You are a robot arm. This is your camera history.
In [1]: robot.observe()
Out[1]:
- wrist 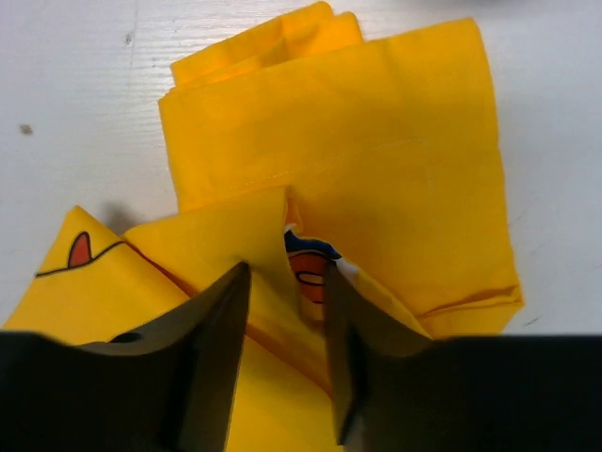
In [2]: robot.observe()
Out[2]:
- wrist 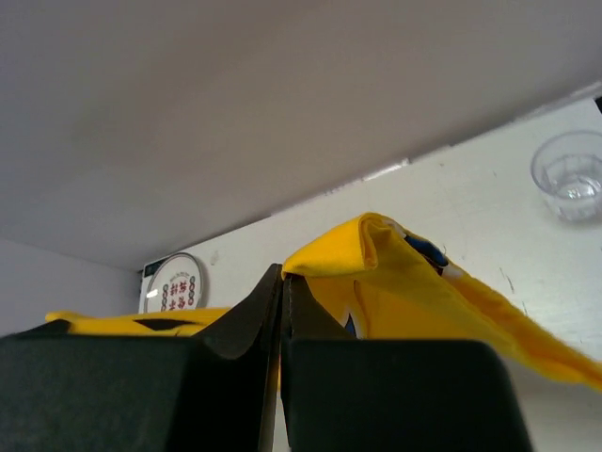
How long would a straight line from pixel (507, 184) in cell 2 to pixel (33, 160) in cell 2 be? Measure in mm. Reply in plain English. The distance from pixel (507, 184) in cell 2 to pixel (33, 160) in cell 2 is 720 millimetres.
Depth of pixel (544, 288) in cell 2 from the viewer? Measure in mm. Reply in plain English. From the lens, pixel (544, 288) in cell 2 is about 454 millimetres away.
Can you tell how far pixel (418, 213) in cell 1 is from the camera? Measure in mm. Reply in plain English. Seen from the camera, pixel (418, 213) in cell 1 lies at a depth of 171 millimetres.
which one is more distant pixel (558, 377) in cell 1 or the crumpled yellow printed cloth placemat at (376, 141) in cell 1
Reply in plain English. Between pixel (558, 377) in cell 1 and the crumpled yellow printed cloth placemat at (376, 141) in cell 1, the one lying at greater depth is the crumpled yellow printed cloth placemat at (376, 141) in cell 1.
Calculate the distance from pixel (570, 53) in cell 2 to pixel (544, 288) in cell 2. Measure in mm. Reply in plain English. The straight-line distance between pixel (570, 53) in cell 2 and pixel (544, 288) in cell 2 is 303 millimetres.
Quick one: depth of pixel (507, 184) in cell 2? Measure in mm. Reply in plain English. From where the picture was taken, pixel (507, 184) in cell 2 is about 520 millimetres away.
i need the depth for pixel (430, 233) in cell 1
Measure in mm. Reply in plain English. The scene depth at pixel (430, 233) in cell 1 is 174 millimetres.
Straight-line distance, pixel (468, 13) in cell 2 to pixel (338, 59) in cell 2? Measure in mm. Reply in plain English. The Euclidean distance from pixel (468, 13) in cell 2 to pixel (338, 59) in cell 2 measures 151 millimetres.
